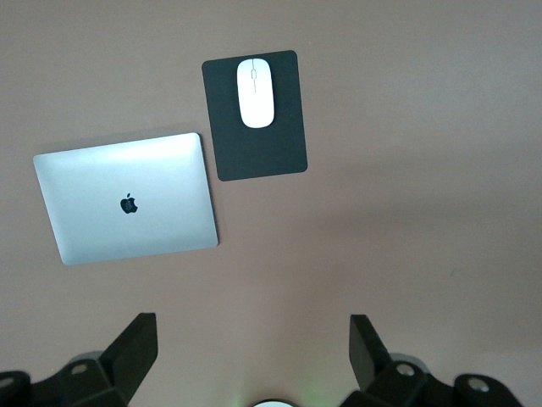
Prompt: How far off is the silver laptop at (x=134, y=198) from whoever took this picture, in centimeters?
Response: 60 centimeters

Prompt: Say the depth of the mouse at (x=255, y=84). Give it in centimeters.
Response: 55 centimeters

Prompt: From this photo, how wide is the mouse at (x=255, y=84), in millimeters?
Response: 57 millimeters

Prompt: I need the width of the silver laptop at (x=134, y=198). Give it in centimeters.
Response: 21 centimeters

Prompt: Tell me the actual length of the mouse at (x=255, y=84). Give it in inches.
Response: 4 inches

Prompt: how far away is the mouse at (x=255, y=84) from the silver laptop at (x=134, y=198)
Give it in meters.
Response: 0.30 meters

